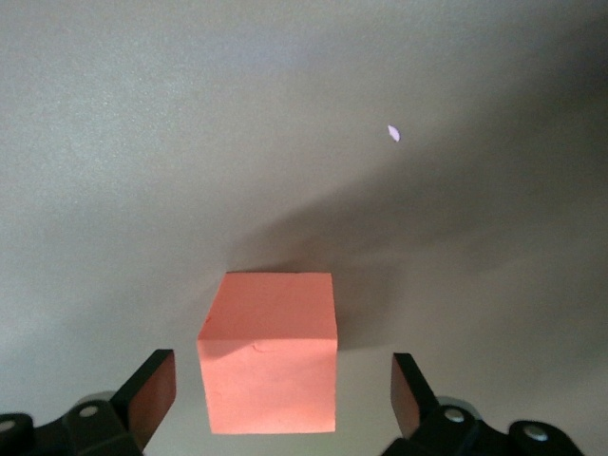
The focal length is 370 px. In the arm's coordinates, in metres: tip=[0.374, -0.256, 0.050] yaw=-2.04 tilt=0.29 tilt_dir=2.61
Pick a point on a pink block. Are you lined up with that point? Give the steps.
Pink block: at (267, 344)
Where the gripper would land: (284, 367)
Error right in the picture ≈ -0.006 m
Error up in the picture ≈ 0.012 m
Picture right, in the arm's axes = (cos(yaw), sin(yaw)) = (cos(-2.04), sin(-2.04)) = (-0.452, -0.892)
Picture up, in the arm's axes = (-sin(yaw), cos(yaw)) = (0.892, -0.452)
Move = error right * picture right + error up * picture up = -0.006 * (-0.452, -0.892) + 0.012 * (0.892, -0.452) = (0.013, 0.000) m
Goal = tip + move = (0.374, -0.256) + (0.013, 0.000) = (0.387, -0.256) m
Distance to move = sqrt(0.013^2 + 0.000^2) = 0.013 m
Lined up (within 0.02 m)? 0.013 < 0.02, so yes
